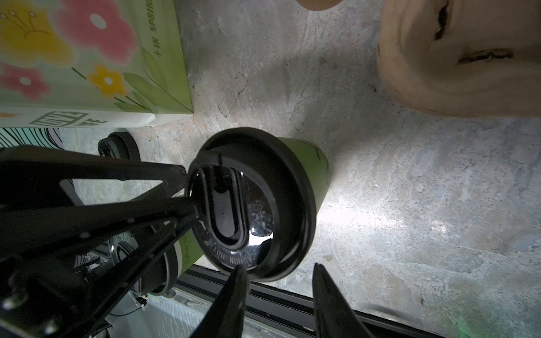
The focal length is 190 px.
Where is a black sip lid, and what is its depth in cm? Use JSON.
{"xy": [248, 183], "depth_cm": 9.3}
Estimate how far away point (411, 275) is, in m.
0.177
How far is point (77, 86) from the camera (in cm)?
16.6
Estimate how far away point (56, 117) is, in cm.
18.2
